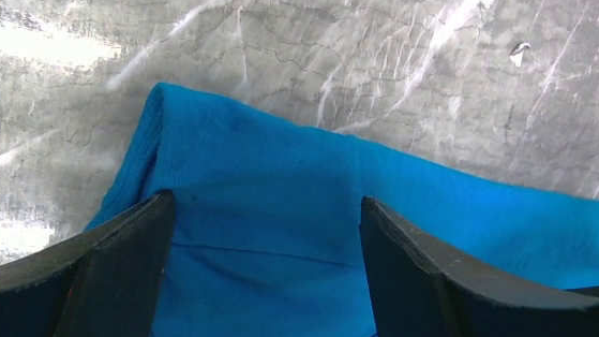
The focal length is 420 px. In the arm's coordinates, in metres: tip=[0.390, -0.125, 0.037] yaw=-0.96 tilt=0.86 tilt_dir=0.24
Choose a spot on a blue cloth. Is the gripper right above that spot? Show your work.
Blue cloth: pixel (264, 323)
Spot straight below the gripper: (258, 199)
Gap right in the image ≈ 0.006 m
Gap up in the image ≈ -0.053 m
Image right, in the arm's axes = (cos(yaw), sin(yaw)) = (cos(-0.96), sin(-0.96)) = (0.574, -0.819)
Image up, in the arm's axes = (-sin(yaw), cos(yaw)) = (0.819, 0.574)
Move = gap right · image right + gap up · image up = 0.006 · (0.574, -0.819) + (-0.053) · (0.819, 0.574) = (-0.040, -0.035) m
Target = tip + move = (0.390, -0.125) + (-0.040, -0.035) = (0.350, -0.160) m
Length of the move = √((-0.040)² + (-0.035)²) = 0.053 m
Lined up (within 0.02 m)? 0.053 ≥ 0.02, so no
